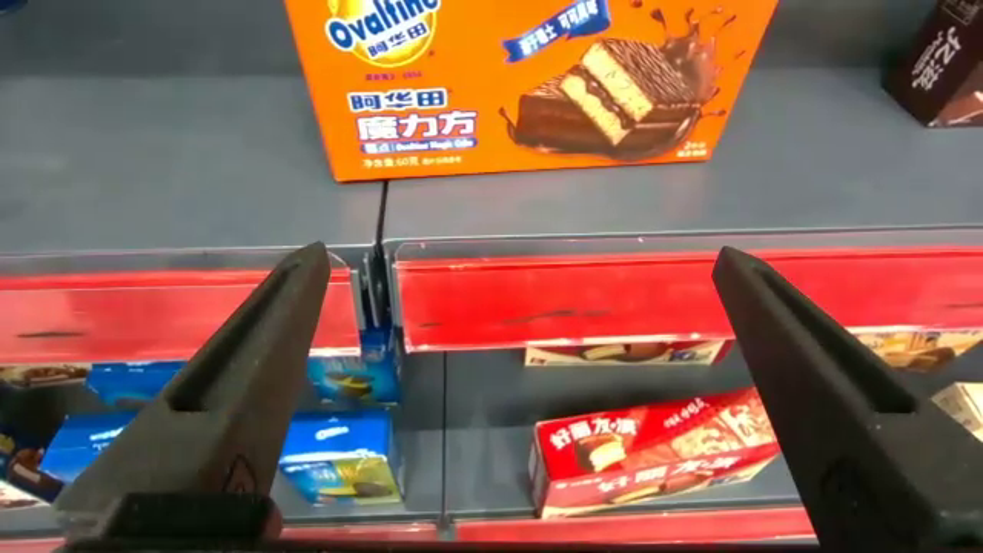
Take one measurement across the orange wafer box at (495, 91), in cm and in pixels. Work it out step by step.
Physical span ≈ 17.9 cm
Endpoints: (311, 91), (739, 91)
Apparent span = 739 − 311 = 428 px
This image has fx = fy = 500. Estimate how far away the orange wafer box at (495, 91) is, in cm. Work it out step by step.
Depth = focal length × physical span ÷ apparent span = 500 × 17.9 ÷ 428 = 20.9 cm
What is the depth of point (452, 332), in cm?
21.7
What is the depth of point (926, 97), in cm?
26.2
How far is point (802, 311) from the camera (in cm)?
9.8
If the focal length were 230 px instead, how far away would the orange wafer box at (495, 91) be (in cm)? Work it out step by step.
Depth = focal length × physical span ÷ apparent span = 230 × 17.9 ÷ 428 = 9.6 cm
